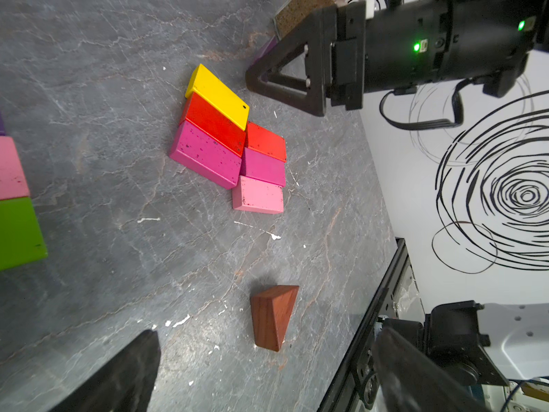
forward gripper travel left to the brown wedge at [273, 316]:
3.0 in
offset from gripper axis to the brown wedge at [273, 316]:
0.3 in right / 3.1 in down
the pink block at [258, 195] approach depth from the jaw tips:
5.9 in
